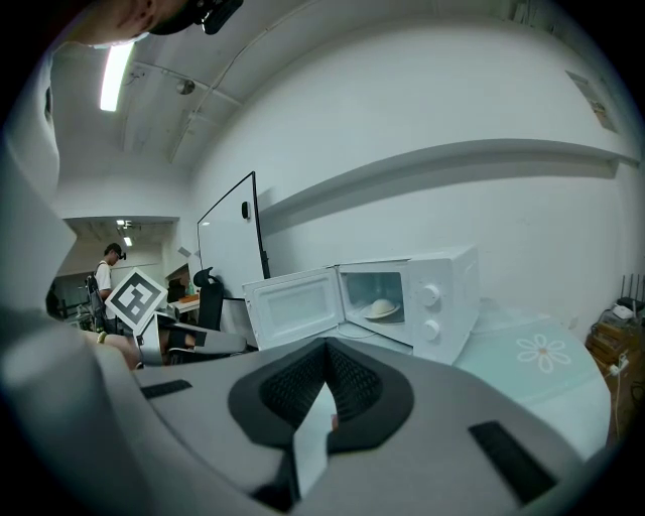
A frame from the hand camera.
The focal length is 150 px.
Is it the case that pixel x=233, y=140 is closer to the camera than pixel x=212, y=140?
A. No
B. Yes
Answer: B.
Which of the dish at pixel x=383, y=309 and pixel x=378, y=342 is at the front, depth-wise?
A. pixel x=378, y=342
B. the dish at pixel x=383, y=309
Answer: A.
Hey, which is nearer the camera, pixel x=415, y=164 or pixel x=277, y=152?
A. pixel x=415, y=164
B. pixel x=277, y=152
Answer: A.
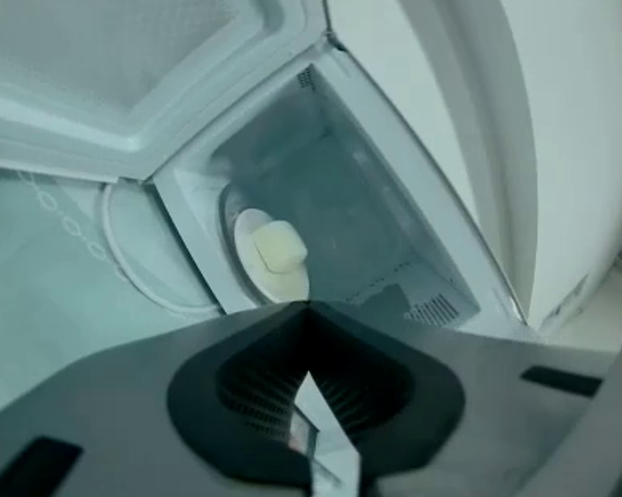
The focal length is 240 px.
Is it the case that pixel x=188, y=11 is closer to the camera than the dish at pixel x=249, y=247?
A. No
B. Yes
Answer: B.
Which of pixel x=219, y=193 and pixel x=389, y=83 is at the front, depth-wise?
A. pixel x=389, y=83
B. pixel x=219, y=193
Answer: B.
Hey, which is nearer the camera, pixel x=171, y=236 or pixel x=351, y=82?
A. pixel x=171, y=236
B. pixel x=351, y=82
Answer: B.
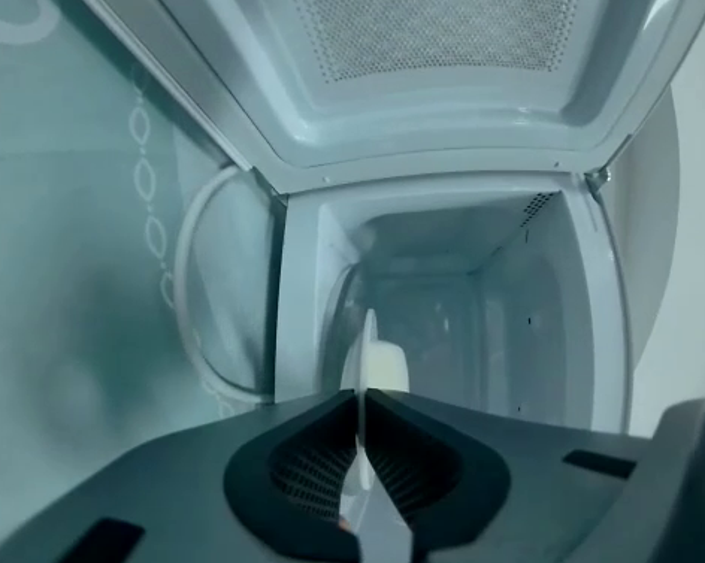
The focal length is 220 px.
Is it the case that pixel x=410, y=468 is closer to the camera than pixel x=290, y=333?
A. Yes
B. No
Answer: A.
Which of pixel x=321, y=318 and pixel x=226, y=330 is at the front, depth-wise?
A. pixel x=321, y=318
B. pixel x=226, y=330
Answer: B.
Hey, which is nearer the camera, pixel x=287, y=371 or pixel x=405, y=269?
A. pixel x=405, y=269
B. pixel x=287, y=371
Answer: B.
